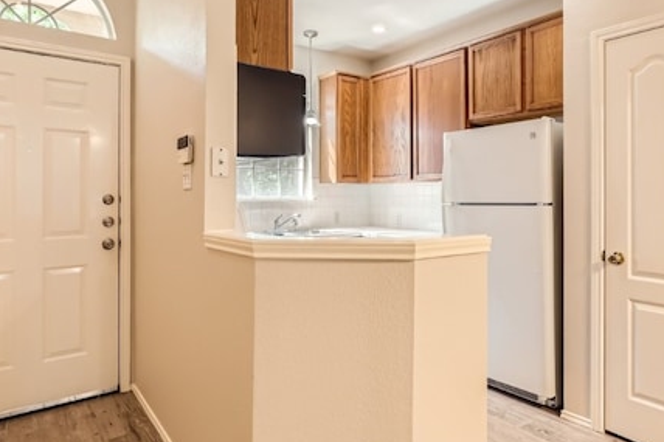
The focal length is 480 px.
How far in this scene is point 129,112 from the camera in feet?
9.90

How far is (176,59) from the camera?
2322 millimetres

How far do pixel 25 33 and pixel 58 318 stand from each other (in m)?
1.64

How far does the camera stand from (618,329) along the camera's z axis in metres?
2.42

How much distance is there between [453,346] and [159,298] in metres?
1.66

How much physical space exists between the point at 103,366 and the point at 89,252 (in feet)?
2.33

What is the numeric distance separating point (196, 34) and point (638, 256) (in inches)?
91.8

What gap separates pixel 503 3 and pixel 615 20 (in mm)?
1418

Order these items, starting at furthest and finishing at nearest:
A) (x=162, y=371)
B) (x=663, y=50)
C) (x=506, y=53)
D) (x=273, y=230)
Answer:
(x=273, y=230) → (x=506, y=53) → (x=162, y=371) → (x=663, y=50)

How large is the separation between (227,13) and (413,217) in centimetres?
299

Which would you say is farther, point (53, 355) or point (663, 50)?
point (53, 355)

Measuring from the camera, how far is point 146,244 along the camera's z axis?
2.87m

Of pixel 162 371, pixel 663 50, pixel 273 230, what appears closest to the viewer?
pixel 663 50

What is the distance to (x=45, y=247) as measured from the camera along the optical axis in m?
2.86

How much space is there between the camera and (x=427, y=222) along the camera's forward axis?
444cm

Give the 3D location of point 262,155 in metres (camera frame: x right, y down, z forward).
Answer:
(-0.36, -0.35, 2.58)

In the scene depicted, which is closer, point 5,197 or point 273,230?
point 5,197

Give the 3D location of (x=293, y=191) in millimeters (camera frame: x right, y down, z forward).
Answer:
(-354, -290, 4603)

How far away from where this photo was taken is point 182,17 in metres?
2.23

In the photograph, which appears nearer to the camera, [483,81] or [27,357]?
[27,357]

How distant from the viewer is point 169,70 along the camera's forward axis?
2.41 m

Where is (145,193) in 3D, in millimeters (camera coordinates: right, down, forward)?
(-1086, -171, 2868)

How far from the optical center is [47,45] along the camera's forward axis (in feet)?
9.08
